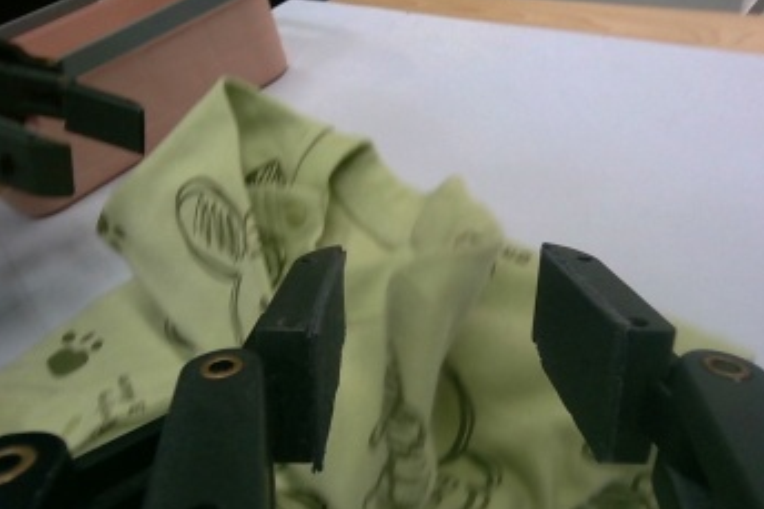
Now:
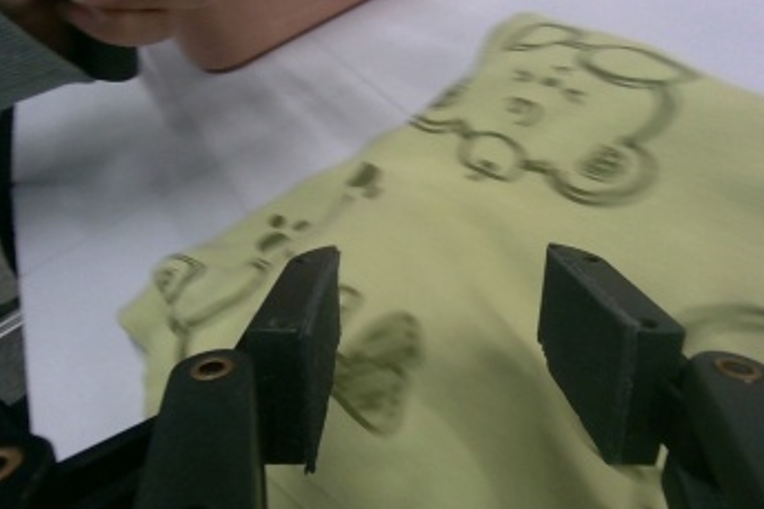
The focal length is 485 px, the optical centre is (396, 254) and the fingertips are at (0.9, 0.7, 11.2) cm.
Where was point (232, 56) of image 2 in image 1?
[50, 204]
